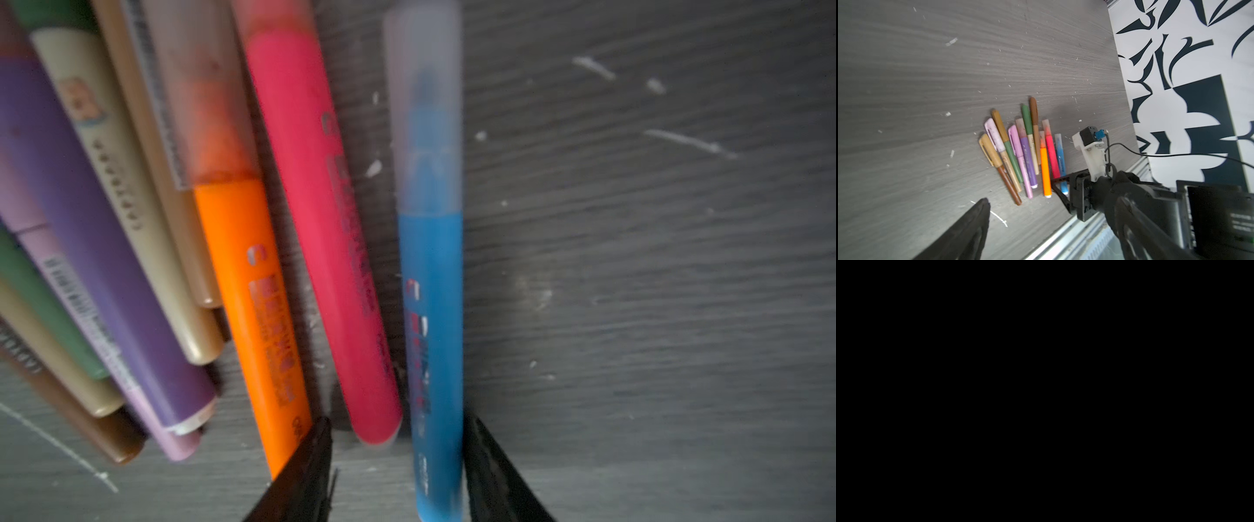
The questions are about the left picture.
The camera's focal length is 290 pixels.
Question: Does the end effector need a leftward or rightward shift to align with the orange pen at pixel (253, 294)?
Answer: Left

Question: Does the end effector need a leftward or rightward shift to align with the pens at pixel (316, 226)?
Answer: Left

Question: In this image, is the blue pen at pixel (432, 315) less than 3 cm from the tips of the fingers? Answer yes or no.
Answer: No

